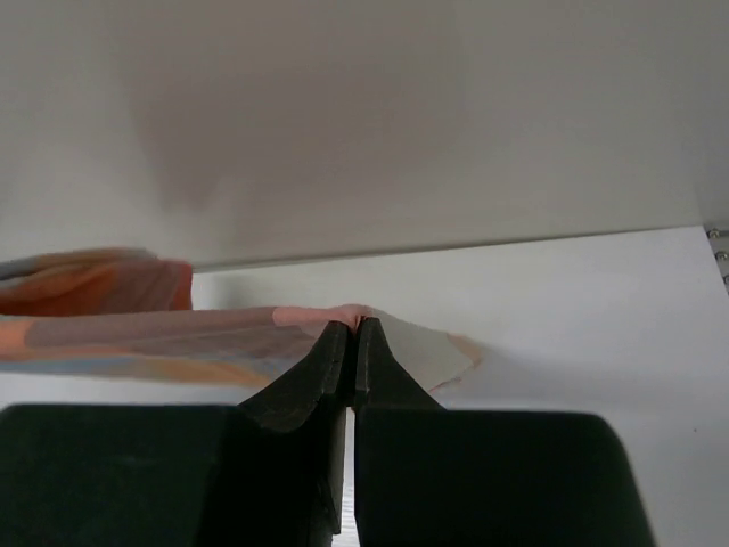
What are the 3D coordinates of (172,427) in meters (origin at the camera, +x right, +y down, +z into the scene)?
(-0.015, 0.012, 0.033)

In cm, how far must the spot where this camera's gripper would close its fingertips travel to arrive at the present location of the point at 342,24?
21.0

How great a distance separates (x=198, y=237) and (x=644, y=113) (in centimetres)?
47.2

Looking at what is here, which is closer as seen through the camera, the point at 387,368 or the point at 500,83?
the point at 387,368

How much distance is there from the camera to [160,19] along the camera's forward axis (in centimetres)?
26.8

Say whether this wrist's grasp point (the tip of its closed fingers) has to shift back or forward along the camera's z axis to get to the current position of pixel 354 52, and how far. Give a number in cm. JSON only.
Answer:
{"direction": "forward", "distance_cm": 14.3}

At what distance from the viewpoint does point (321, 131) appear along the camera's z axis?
14.31 inches

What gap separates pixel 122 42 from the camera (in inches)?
11.13

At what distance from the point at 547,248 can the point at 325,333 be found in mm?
467

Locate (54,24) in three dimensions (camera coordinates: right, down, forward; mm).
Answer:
(-196, -150, 271)

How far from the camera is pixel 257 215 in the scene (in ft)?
1.61

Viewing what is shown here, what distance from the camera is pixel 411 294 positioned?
21.69 inches

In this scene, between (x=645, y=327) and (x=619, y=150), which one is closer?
(x=619, y=150)

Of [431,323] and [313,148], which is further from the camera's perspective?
[431,323]

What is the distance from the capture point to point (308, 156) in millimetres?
395

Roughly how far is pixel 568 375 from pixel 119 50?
485mm

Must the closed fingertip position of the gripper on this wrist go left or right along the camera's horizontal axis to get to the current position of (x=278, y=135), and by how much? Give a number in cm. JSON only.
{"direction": "left", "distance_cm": 7.3}

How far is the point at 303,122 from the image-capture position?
35.3 centimetres

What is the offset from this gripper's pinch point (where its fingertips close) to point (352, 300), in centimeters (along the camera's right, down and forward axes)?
(-2.2, 1.9, 41.7)

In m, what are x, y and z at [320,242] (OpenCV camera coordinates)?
(-0.067, -0.035, 0.553)

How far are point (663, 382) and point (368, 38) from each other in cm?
42.7

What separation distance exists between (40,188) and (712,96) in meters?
0.59

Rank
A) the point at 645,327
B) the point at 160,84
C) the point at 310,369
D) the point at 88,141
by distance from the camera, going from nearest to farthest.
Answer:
the point at 310,369 → the point at 160,84 → the point at 88,141 → the point at 645,327

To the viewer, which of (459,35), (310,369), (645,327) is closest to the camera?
(310,369)

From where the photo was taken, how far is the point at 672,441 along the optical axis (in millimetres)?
422

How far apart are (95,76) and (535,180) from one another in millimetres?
374

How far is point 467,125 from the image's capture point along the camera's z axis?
0.36 metres
